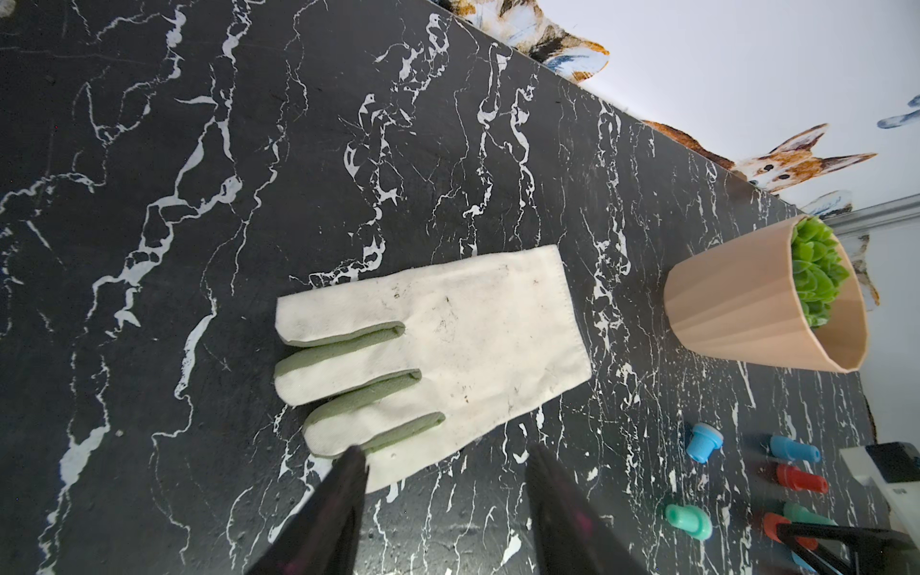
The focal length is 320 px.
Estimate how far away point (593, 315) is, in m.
0.336
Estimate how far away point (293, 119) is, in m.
0.250
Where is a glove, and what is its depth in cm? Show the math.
Pixel: (442, 348)
Endpoints: (290, 404), (576, 323)
Size in the image = sqrt((576 - 290)^2 + (404 - 323)^2) = 297 px
Actual size ≈ 25.1 cm
Depth = focal length * actual size / size in the image = 320 * 25.1 / 297 = 27.0 cm
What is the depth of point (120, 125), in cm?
20.4
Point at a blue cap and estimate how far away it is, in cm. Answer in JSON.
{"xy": [707, 438], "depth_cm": 34.3}
